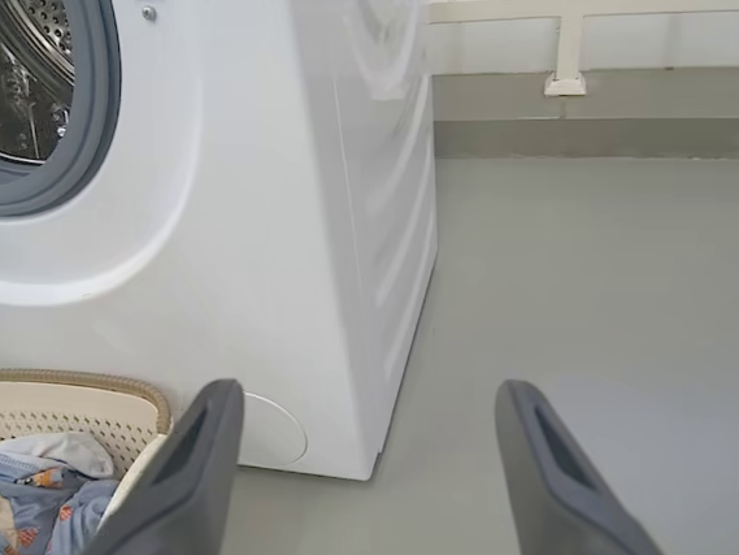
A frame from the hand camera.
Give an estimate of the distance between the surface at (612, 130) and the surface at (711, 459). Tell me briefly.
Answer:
~64.7 cm
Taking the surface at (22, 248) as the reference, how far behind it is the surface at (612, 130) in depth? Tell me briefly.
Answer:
56.0 cm.
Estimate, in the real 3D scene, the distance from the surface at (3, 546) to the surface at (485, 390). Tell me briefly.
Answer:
Roughly 46.2 cm.
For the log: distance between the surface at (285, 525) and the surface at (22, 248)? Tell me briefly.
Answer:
About 32.6 cm, straight-line.
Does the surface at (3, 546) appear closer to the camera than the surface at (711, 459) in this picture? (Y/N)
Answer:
Y
